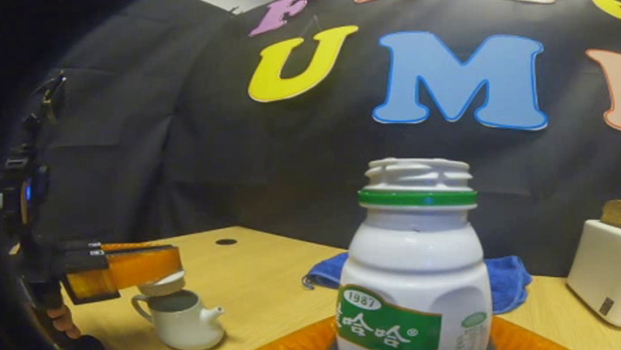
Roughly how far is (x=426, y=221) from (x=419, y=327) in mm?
39

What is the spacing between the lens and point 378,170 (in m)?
0.089

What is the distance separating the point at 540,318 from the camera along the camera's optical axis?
0.662 feet

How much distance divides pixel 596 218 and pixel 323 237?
62.8cm

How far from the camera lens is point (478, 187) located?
1.385 ft

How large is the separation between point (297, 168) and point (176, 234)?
534mm

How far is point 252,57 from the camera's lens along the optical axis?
74.7 centimetres

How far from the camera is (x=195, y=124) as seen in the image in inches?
30.69

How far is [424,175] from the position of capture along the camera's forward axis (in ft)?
0.259

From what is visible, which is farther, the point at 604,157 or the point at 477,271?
the point at 604,157

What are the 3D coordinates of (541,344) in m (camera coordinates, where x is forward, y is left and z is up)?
(0.052, -0.091, -0.077)

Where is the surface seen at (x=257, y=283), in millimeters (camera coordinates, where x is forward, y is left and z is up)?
(399, 100, -193)

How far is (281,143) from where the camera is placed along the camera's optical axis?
692mm

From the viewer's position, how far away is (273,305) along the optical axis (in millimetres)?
323

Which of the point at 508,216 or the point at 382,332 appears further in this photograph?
the point at 508,216

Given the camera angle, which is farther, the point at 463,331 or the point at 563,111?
the point at 563,111

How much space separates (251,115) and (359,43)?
373mm

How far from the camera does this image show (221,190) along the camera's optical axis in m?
0.795

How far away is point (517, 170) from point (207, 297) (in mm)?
592

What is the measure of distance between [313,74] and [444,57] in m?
0.317

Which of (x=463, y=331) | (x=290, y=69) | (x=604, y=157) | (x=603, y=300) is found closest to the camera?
(x=463, y=331)

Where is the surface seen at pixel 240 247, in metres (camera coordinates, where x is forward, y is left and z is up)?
(0.603, 0.180, -0.185)

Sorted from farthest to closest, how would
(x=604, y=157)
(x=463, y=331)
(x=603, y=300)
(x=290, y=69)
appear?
1. (x=290, y=69)
2. (x=604, y=157)
3. (x=603, y=300)
4. (x=463, y=331)
